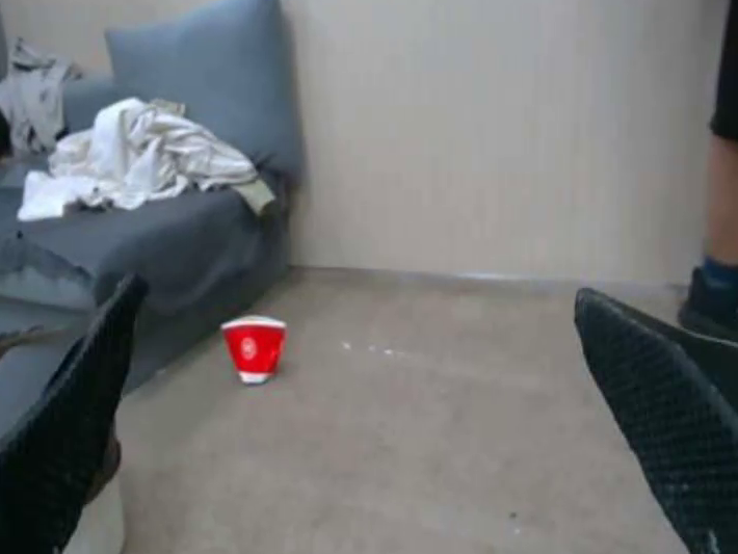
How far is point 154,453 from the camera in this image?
3.075ft

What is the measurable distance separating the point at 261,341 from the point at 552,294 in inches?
30.27

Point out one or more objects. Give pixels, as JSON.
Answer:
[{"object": "trash can", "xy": [79, 548]}]

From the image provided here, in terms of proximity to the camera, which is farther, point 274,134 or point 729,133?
point 274,134

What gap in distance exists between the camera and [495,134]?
55.72 inches

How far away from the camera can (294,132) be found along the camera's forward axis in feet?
5.147

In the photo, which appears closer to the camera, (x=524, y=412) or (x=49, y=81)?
(x=524, y=412)

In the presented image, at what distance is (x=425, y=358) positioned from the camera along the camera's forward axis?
3.805ft

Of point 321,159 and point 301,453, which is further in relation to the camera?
point 321,159

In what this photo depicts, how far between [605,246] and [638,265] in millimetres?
86

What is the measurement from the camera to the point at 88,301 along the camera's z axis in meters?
1.023

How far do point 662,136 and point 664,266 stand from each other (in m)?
0.242

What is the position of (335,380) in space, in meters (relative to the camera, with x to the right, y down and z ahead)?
(-0.077, 0.173, 1.112)

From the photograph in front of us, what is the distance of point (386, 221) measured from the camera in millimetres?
1589

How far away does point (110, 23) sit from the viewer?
183.4 cm

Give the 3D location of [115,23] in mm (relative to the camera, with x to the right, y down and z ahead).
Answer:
(-935, -702, 1824)

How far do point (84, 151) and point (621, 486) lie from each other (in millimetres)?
1499

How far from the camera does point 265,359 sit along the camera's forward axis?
1.117 meters
